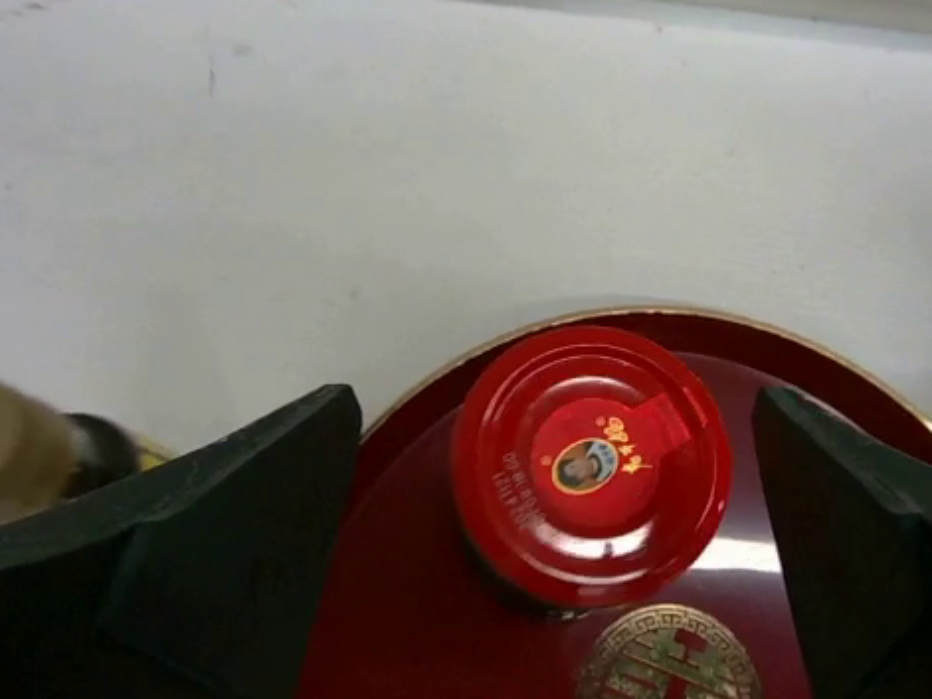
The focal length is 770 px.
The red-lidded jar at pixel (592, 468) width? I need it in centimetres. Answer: Approximately 6.6 cm.
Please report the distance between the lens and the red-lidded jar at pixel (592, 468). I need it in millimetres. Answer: Approximately 179 mm.
